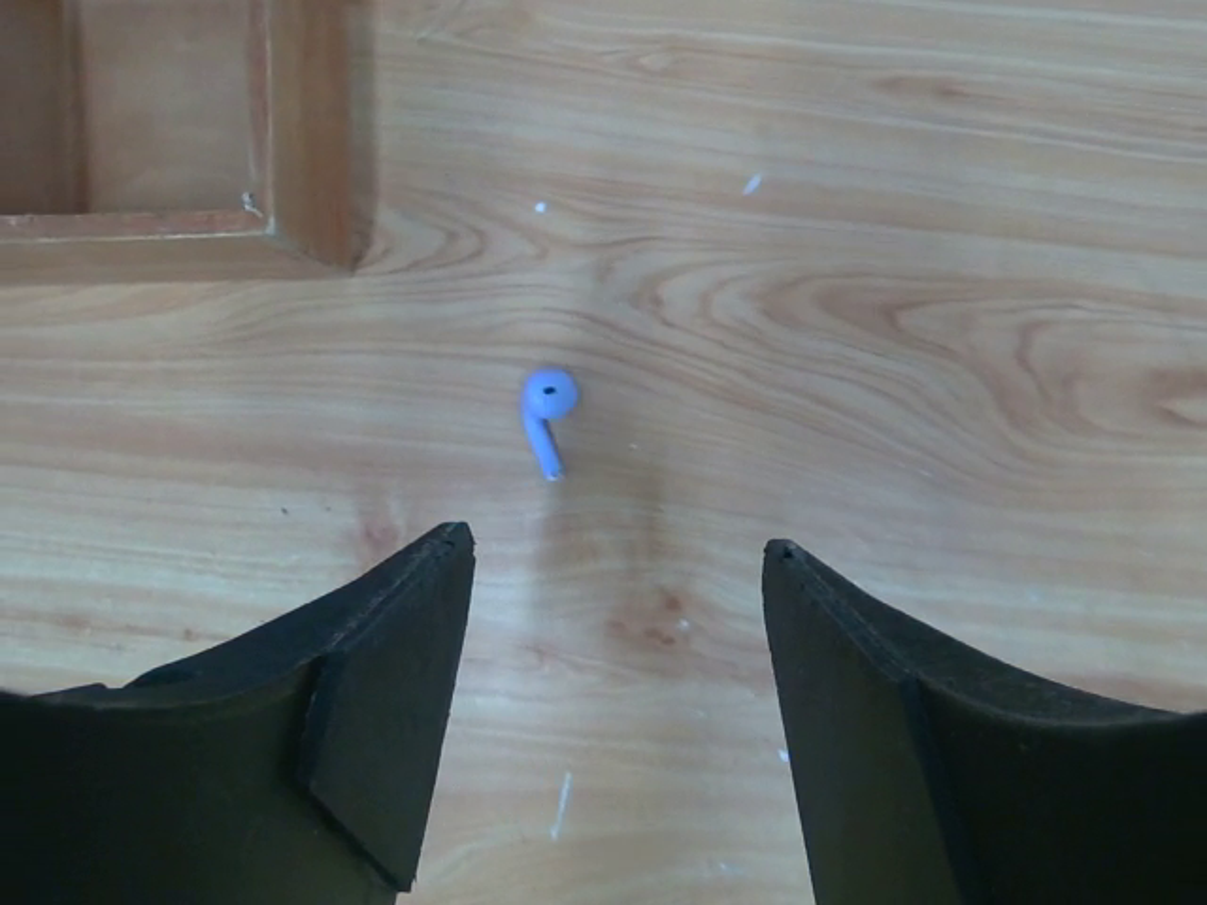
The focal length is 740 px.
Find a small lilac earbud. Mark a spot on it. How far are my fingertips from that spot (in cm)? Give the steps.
Where the fingertips would meet: pixel (611, 551), depth ≈ 14.9 cm
Small lilac earbud: pixel (551, 391), depth ≈ 21.9 cm
Ahead = object depth - fingertip depth = 21.9 - 14.9 = 7.0 cm
Right of the fingertips ≈ -1.8 cm
Down from the fingertips ≈ -3.9 cm
Distance = √(ahead² + right² + down²) = √(7.0² + (-1.8)² + (-3.9)²) = 8.2 cm
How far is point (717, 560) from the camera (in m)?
0.225
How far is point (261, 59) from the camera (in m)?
0.177
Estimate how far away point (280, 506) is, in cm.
23.0
